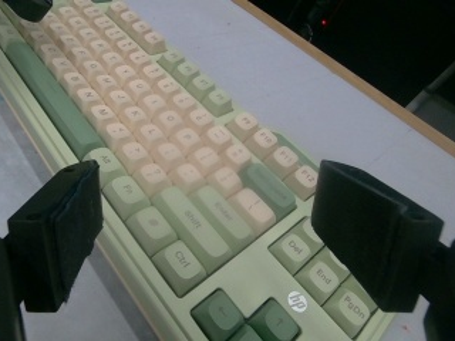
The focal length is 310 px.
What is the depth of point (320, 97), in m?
0.358
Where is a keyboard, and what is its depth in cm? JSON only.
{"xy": [232, 274], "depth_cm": 15.4}
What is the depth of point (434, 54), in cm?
130.2
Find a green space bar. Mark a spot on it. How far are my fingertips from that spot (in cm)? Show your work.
Where the fingertips would meet: at (207, 188), depth ≈ 11.2 cm
Green space bar: at (76, 130), depth ≈ 18.4 cm
Forward = object depth - fingertip depth = 18.4 - 11.2 = 7.2 cm
Right of the fingertips ≈ -7.2 cm
Down from the fingertips ≈ -3.1 cm
Straight-line distance = √(forward² + right² + down²) = √(7.2² + (-7.2)² + (-3.1)²) = 10.6 cm
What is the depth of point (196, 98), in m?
0.235
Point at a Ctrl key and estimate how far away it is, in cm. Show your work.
Position in the image: (182, 270)
Opposite edges: (164, 247), (193, 286)
Apparent size = √((193 - 164)² + (286 - 247)²) = 49 px
Physical size ≈ 2.2 cm
Depth = focal length · physical size / apparent size = 310 · 2.2 / 49 = 13.9 cm
